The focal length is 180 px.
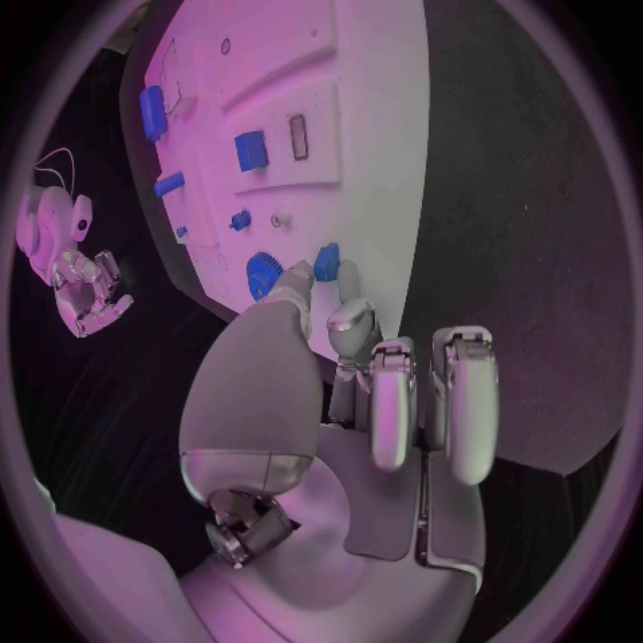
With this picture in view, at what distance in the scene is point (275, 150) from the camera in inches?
4.14

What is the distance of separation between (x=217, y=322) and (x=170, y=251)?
599 millimetres

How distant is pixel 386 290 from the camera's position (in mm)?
137

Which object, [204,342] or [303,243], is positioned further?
[204,342]

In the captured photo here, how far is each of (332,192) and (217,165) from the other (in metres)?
0.130

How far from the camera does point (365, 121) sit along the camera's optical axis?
77mm

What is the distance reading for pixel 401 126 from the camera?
7.1 centimetres

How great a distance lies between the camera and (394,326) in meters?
0.152

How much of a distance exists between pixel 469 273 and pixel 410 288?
44 millimetres

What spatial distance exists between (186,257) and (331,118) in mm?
370

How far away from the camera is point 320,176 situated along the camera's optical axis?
0.339ft

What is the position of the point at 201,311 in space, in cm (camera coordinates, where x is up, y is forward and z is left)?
(5.0, 96.7, 74.2)

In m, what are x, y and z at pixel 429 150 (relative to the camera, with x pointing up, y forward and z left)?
(0.073, 0.071, -0.056)

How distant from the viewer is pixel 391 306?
14.2cm

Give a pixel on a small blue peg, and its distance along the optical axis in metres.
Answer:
(326, 261), 0.129 metres

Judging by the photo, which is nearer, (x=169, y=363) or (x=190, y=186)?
(x=190, y=186)

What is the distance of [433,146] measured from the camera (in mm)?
69

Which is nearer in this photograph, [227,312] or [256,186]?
[256,186]
